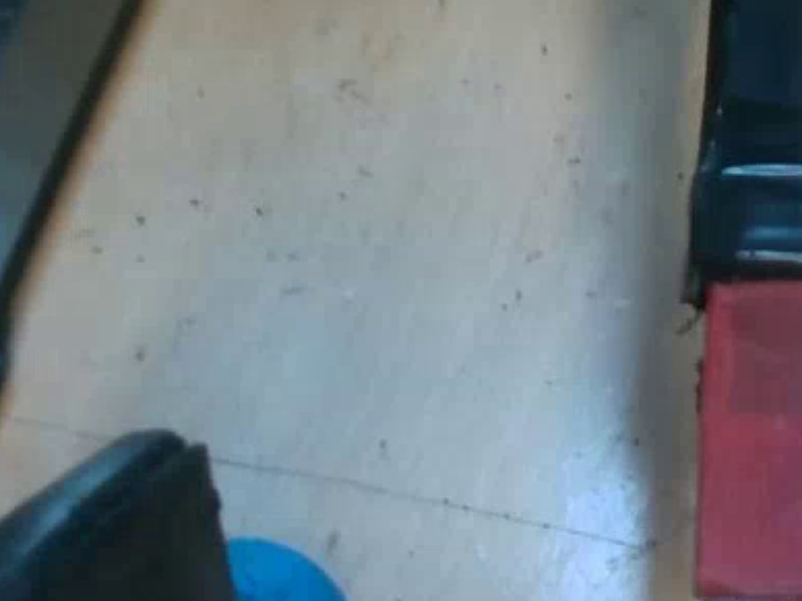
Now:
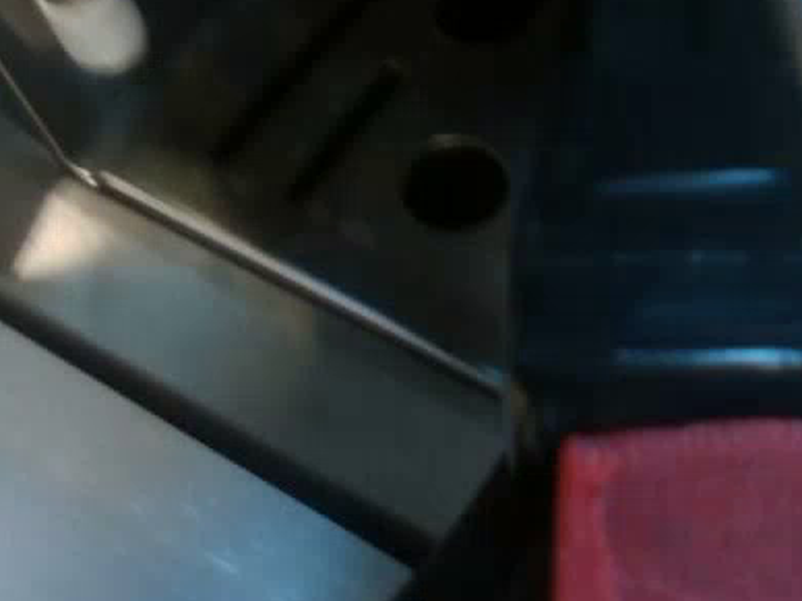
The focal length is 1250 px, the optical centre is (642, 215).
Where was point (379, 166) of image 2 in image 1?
out of view
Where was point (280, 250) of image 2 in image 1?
out of view
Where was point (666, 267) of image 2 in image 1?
moved
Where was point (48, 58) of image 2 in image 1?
out of view
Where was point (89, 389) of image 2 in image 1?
out of view
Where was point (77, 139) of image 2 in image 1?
out of view
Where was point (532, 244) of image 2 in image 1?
moved
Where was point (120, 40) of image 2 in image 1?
out of view
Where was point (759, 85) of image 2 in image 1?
moved
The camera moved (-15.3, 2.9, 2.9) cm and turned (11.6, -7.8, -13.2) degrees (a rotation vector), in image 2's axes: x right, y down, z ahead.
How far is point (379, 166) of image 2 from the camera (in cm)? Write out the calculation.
Same point in image 1: out of view, so can't triangulate
Depth ≈ 22.1 cm
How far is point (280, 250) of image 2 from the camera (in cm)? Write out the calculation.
Same point in image 1: out of view, so can't triangulate
Depth ≈ 21.2 cm
